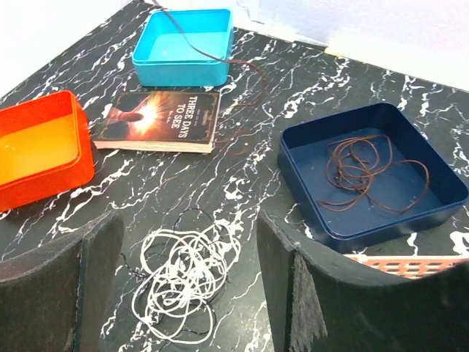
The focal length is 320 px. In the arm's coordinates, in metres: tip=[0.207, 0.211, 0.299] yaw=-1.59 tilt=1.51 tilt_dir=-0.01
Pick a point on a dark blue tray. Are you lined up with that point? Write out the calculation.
Dark blue tray: pixel (368, 219)
Going straight down, the gripper lands at: (232, 334)
Error right in the image ≈ 0.195 m
Error up in the image ≈ 0.135 m
Image right, in the arm's axes = (cos(yaw), sin(yaw)) = (cos(-1.59), sin(-1.59)) = (-0.019, -1.000)
Image up, in the arm's axes = (-sin(yaw), cos(yaw)) = (1.000, -0.019)
Move = error right × image right + error up × image up = 0.195 × (-0.019, -1.000) + 0.135 × (1.000, -0.019) = (0.131, -0.198) m
Target = tip + move = (0.207, 0.211) + (0.131, -0.198) = (0.338, 0.013) m
Distance to move = √(0.131² + (-0.198)²) = 0.237 m
Lined up (within 0.02 m)? 0.237 ≥ 0.02, so no
